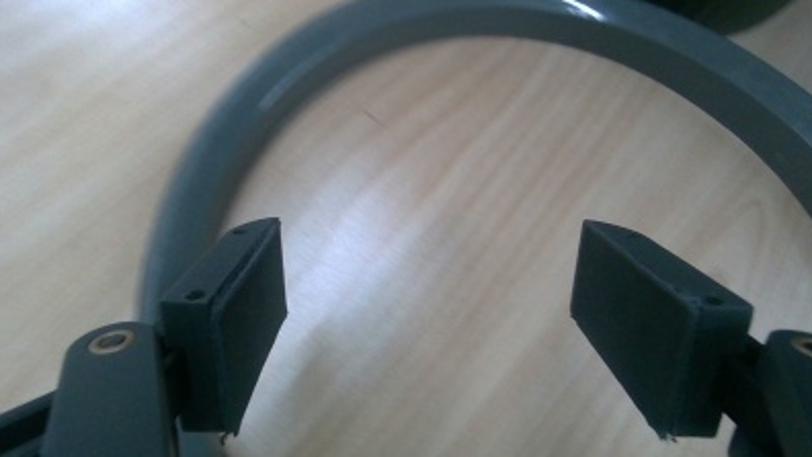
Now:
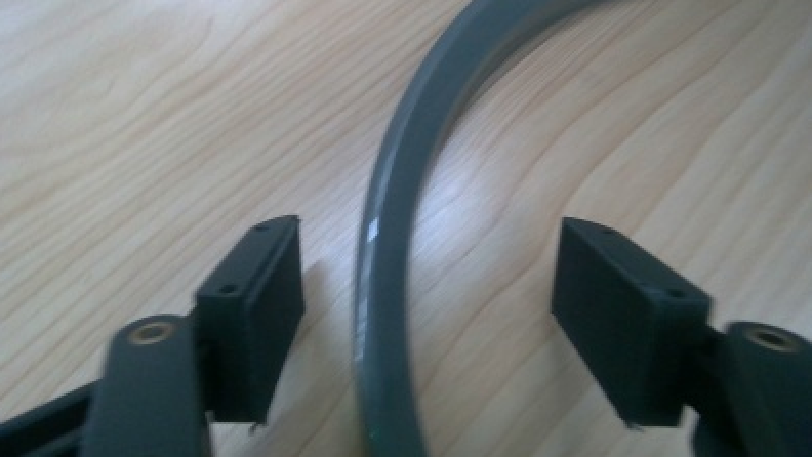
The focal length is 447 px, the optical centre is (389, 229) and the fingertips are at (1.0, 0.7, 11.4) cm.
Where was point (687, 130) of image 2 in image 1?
[442, 152]
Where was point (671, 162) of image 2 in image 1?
[428, 178]
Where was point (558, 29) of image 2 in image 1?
[344, 78]
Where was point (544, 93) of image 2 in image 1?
[330, 129]
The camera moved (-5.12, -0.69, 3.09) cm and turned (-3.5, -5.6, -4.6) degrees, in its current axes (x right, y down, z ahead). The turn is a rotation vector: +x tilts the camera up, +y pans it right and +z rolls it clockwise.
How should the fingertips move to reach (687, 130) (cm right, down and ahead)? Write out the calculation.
Match in image 1: (442, 152)
Lens distortion: small
Without the rotation = (442, 152) rotated by (3.5, 5.6, 4.6) degrees = (495, 128)
Disparity in x = 495 − 687 = -192 px
Pixels from centre = 495 − 389 = 106 px
Depth = (focal length × move right − pixels from centre × move ahead) / disparity = (447 × (-5.12) − 106 × 3.09) / (-192) = (-2288.64 − 327.54) / (-192) = -2616.18 / (-192) = 13.6 cm
Right of the camera ≈ 9.2 cm
Down from the camera ≈ -3.1 cm
Offset = (right, down, depth) − fingertips = (9.2, -3.1, 13.6) − (1.0, 0.7, 11.4) = (8.2, -3.8, 2.2) cm
Between the fingers? no
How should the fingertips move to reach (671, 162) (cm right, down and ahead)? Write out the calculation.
Match in image 1: (428, 178)
Lens distortion: small
Without the rotation = (428, 178) rotated by (3.5, 5.6, 4.6) degrees = (478, 154)
Disparity in x = 478 − 671 = -193 px
Pixels from centre = 478 − 389 = 89 px
Depth = (focal length × move right − pixels from centre × move ahead) / disparity = (447 × (-5.12) − 89 × 3.09) / (-193) = (-2288.64 − 275.01) / (-193) = -2563.65 / (-193) = 13.3 cm
Right of the camera = (x − centre x) × depth / focal length = (671 − 389) × 13.3 / 447 = 8.4 cm
Down from the camera = (y − centre y) × depth / focal length = (162 − 229) × 13.3 / 447 = -2.0 cm
Offset = (right, down, depth) − fingertips = (8.4, -2.0, 13.3) − (1.0, 0.7, 11.4) = (7.4, -2.7, 1.9) cm
Between the fingers? no
